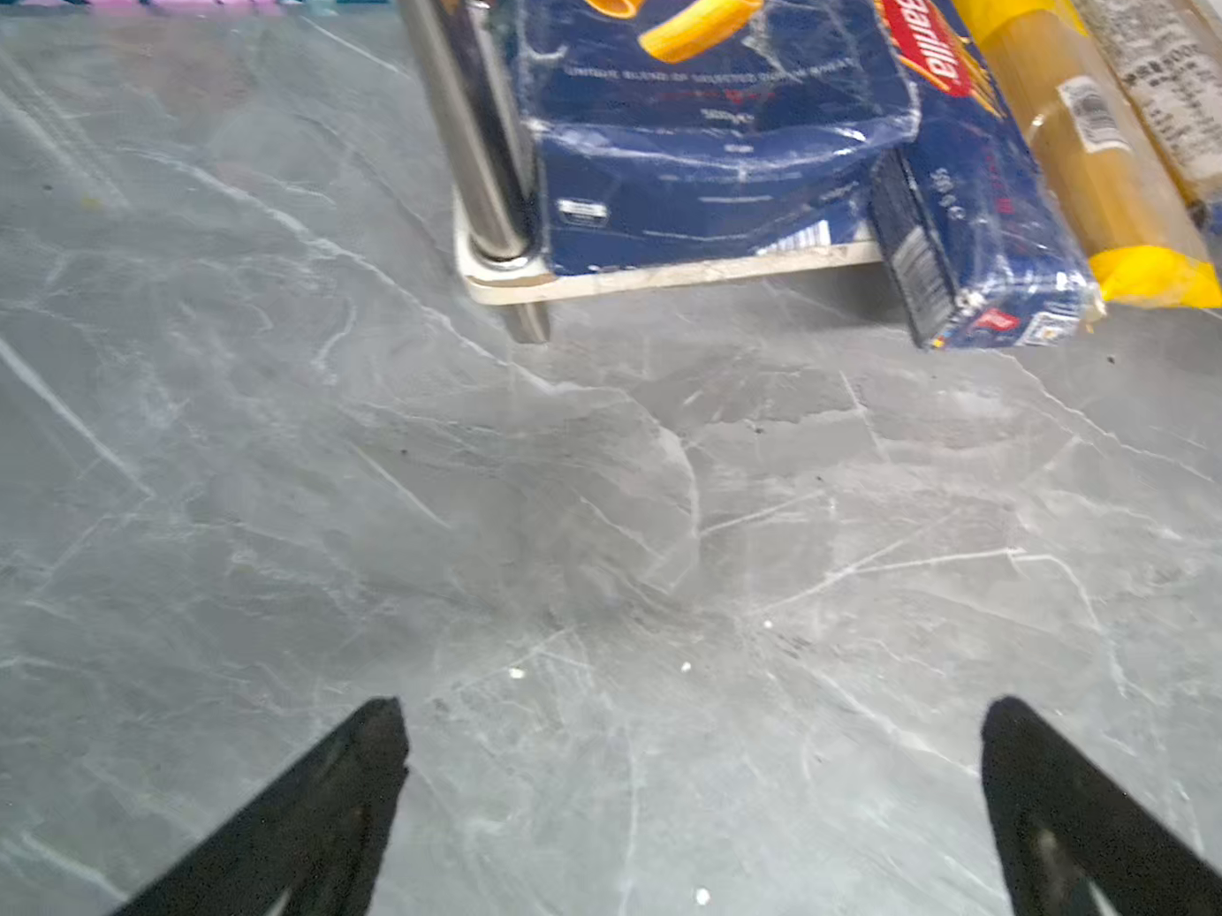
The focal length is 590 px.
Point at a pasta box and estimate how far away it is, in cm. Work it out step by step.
Position in the image: (717, 100)
Opposite edges: (511, 72), (879, 21)
Apparent size = √((879 − 511)² + (72 − 21)²) = 372 px
True size ≈ 14.1 cm
Depth = focal length × true size ÷ apparent size = 590 × 14.1 ÷ 372 = 22.4 cm
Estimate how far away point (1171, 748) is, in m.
0.256
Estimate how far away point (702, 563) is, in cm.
27.0
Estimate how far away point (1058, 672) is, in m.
0.265
